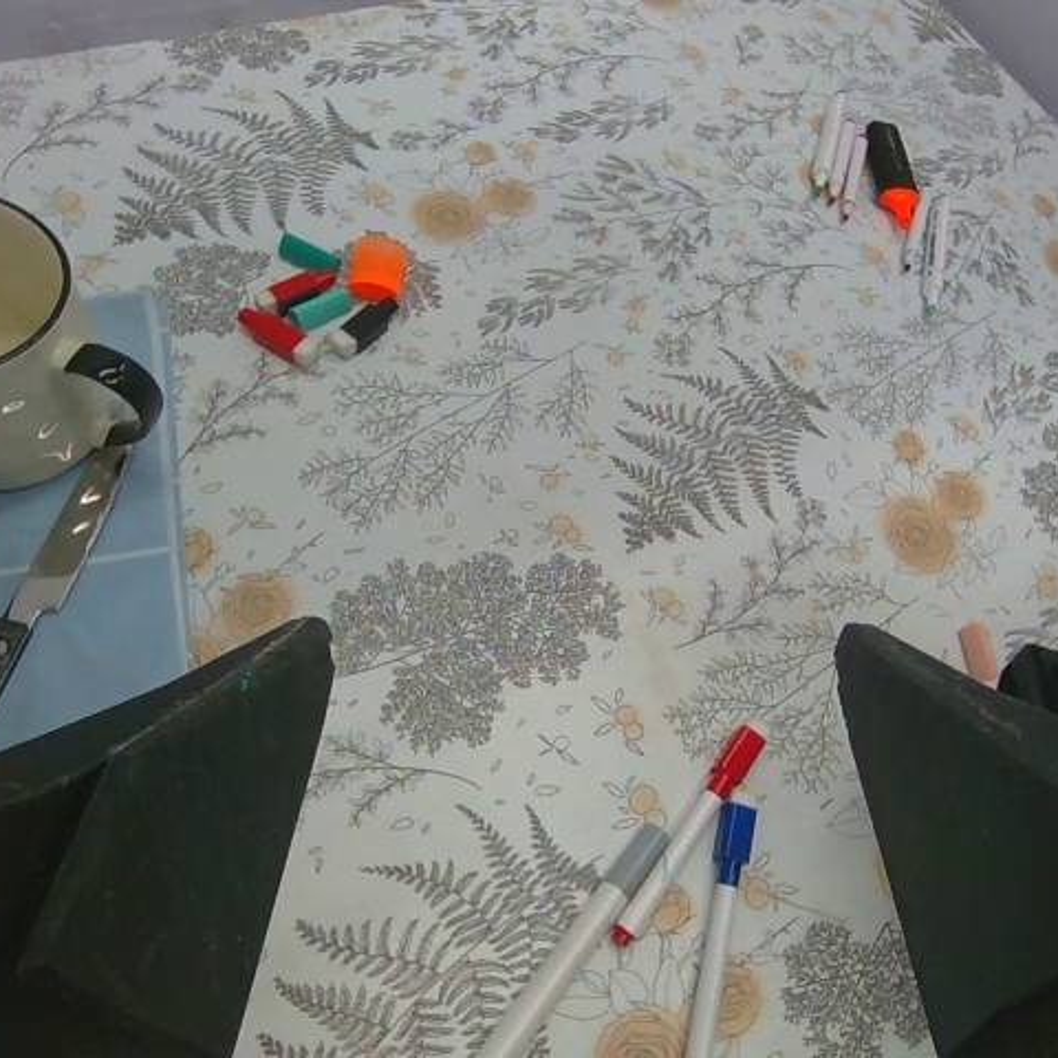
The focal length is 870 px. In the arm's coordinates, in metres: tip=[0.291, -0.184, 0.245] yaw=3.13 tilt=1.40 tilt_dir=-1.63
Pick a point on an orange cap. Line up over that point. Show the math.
Orange cap: pixel (380, 258)
Where the gripper would land: (453, 854)
Offset right in the picture ≈ -0.062 m
Offset up in the picture ≈ 0.285 m
Picture right, in the arm's axes = (cos(yaw), sin(yaw)) = (cos(3.13), sin(3.13)) = (-1.000, 0.012)
Picture up, in the arm's axes = (-sin(yaw), cos(yaw)) = (-0.012, -1.000)
Move = offset right * picture right + offset up * picture up = -0.062 * (-1.000, 0.012) + 0.285 * (-0.012, -1.000) = (0.059, -0.286) m
Goal = tip + move = (0.291, -0.184) + (0.059, -0.286) = (0.350, -0.470) m
Length of the move = sqrt(0.059^2 + (-0.286)^2) = 0.292 m
Lined up to begin with (within 0.02 m)? 0.292 >= 0.02, so no
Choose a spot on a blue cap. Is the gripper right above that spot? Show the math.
Blue cap: pixel (737, 816)
Where the gripper would land: (453, 854)
Offset right in the picture ≈ 0.115 m
Offset up in the picture ≈ 0.017 m
Picture right, in the arm's axes = (cos(yaw), sin(yaw)) = (cos(3.13), sin(3.13)) = (-1.000, 0.012)
Picture up, in the arm's axes = (-sin(yaw), cos(yaw)) = (-0.012, -1.000)
Move = offset right * picture right + offset up * picture up = 0.115 * (-1.000, 0.012) + 0.017 * (-0.012, -1.000) = (-0.115, -0.016) m
Goal = tip + move = (0.291, -0.184) + (-0.115, -0.016) = (0.176, -0.200) m
Length of the move = sqrt((-0.115)^2 + (-0.016)^2) = 0.116 m
Lined up (within 0.02 m)? 0.116 >= 0.02, so no
